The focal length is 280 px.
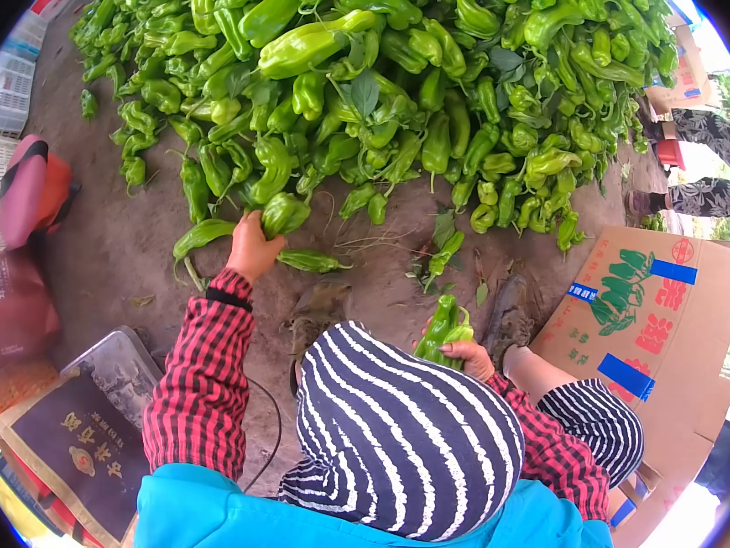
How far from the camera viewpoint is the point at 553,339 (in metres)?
0.563

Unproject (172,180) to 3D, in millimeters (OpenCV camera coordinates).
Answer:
(-371, -180, 425)

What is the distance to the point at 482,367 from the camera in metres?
0.315

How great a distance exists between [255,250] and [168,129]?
341 millimetres

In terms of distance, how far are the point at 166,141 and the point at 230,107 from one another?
0.632 ft

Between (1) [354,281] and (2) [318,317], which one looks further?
(1) [354,281]

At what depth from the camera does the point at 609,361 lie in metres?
0.391

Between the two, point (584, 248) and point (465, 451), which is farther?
point (584, 248)

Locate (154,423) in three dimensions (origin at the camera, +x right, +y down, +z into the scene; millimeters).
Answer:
(-207, 147, 188)

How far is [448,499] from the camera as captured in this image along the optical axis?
9.9cm

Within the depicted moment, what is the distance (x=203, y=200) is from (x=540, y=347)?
2.651 ft

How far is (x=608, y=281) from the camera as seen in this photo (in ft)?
1.657

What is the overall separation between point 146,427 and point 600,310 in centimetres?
83.8

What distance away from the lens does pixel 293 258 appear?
48.3cm

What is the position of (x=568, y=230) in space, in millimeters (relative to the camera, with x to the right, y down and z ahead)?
(491, -105, 540)

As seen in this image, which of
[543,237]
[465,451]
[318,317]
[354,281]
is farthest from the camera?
[543,237]

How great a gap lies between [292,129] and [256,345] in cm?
38.4

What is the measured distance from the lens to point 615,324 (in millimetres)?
430

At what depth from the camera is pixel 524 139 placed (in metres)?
0.387

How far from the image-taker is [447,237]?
1.804 ft

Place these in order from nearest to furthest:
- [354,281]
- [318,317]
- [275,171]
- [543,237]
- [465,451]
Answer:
1. [465,451]
2. [275,171]
3. [318,317]
4. [354,281]
5. [543,237]

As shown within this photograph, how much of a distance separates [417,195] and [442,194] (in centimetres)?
5.2

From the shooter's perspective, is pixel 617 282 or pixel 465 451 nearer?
pixel 465 451
